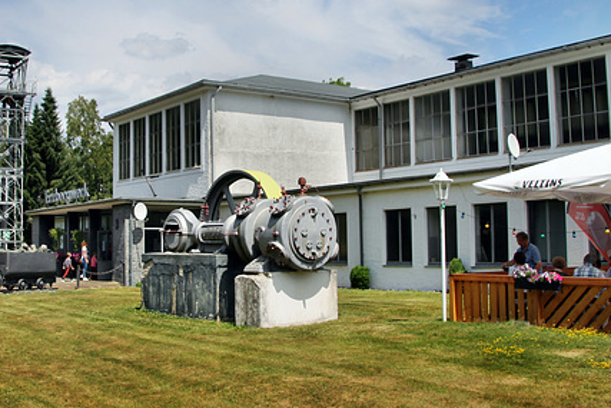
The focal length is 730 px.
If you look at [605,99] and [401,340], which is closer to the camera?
[401,340]

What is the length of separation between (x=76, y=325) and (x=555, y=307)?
861 centimetres

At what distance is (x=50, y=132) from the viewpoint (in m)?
63.0

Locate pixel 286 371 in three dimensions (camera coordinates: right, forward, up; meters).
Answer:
(-0.23, 8.87, -2.00)

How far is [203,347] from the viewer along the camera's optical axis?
1083cm

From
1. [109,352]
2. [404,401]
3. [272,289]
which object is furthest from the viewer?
[272,289]

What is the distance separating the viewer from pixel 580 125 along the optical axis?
25501 millimetres

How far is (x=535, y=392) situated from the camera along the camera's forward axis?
24.6ft

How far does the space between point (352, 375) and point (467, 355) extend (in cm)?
172

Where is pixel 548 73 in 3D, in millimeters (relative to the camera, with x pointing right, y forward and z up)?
(8554, 26341, 4606)

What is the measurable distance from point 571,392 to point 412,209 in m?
16.3

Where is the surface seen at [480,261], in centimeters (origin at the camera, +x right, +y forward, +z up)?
(523, 2257, -171)

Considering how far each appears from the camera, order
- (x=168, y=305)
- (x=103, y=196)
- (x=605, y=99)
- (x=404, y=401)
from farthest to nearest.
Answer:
(x=103, y=196) > (x=605, y=99) > (x=168, y=305) > (x=404, y=401)

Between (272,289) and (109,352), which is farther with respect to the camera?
(272,289)

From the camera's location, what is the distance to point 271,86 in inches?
1287

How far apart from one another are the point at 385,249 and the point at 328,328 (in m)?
12.2

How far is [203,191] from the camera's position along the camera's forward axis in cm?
3036

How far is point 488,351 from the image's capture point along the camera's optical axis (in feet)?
31.2

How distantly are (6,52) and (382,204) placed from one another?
38.1 metres

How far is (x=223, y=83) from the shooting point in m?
30.2

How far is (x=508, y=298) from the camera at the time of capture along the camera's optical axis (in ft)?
38.2

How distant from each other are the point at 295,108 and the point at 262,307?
21.0 m

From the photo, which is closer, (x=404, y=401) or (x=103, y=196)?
(x=404, y=401)
